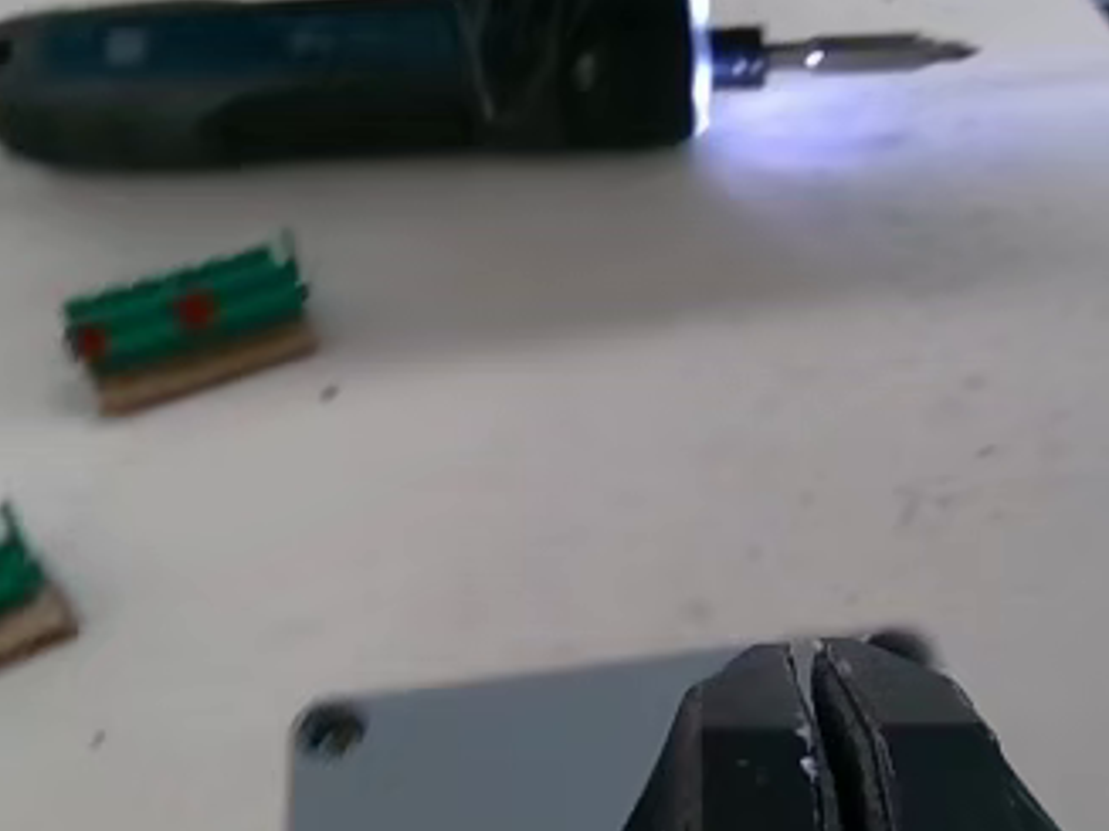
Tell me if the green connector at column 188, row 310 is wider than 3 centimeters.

no

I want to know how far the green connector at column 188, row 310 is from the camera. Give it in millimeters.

Close to 270 millimeters.

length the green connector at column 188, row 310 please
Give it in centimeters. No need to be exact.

I'd guess 5 centimeters.

